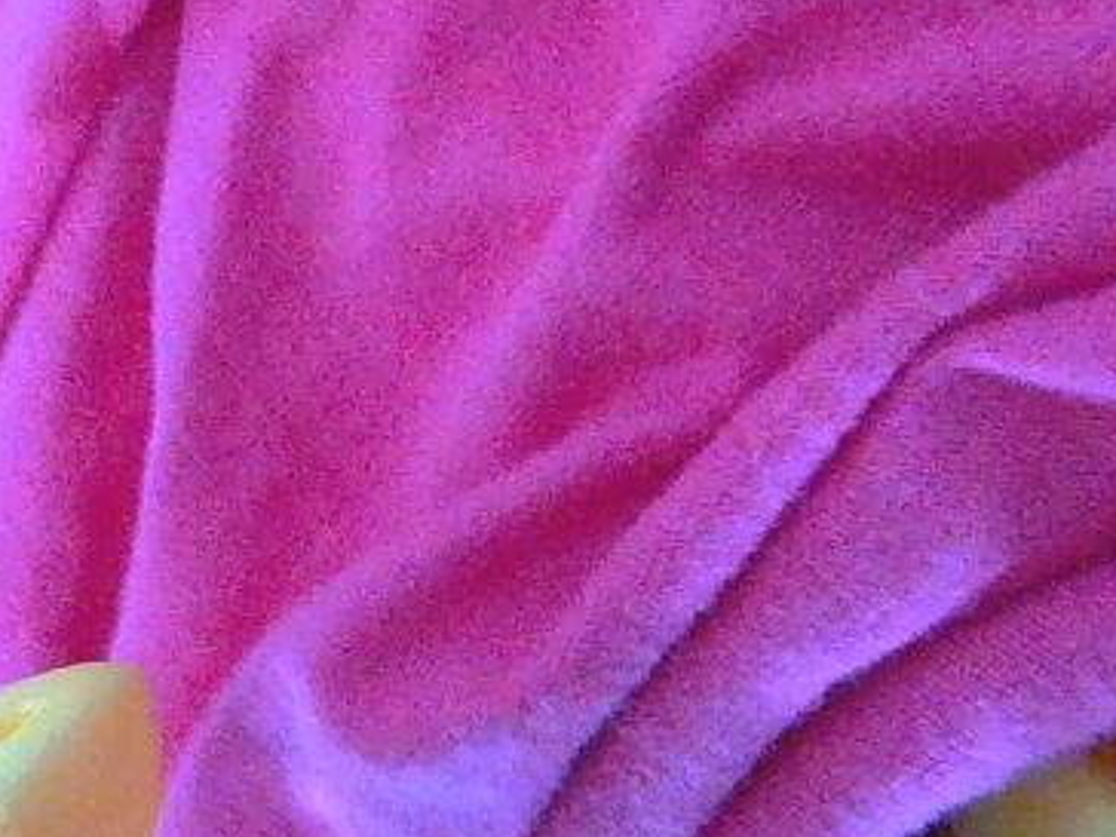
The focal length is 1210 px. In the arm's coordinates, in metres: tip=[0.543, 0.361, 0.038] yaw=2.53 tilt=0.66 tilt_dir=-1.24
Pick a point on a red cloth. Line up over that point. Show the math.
Red cloth: pixel (648, 179)
Going straight down, the gripper lands at: (541, 722)
Error right in the picture ≈ 0.007 m
Error up in the picture ≈ 0.041 m
Picture right, in the arm's axes = (cos(yaw), sin(yaw)) = (cos(2.53), sin(2.53)) = (-0.819, 0.574)
Picture up, in the arm's axes = (-sin(yaw), cos(yaw)) = (-0.574, -0.819)
Move = error right × picture right + error up × picture up = 0.007 × (-0.819, 0.574) + 0.041 × (-0.574, -0.819) = (-0.029, -0.030) m
Goal = tip + move = (0.543, 0.361) + (-0.029, -0.030) = (0.514, 0.331) m
Distance to move = √((-0.029)² + (-0.030)²) = 0.042 m
Lined up already (within 0.02 m)? 0.042 ≥ 0.02, so no
